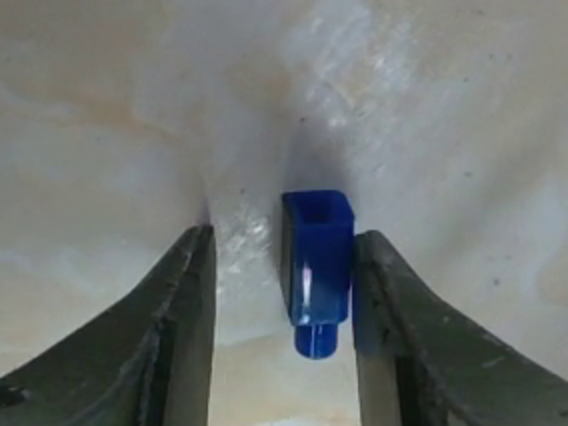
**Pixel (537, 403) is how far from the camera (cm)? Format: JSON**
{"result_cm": 7.4}

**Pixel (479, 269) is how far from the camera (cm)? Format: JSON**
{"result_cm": 17.1}

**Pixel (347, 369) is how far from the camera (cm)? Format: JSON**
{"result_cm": 17.8}

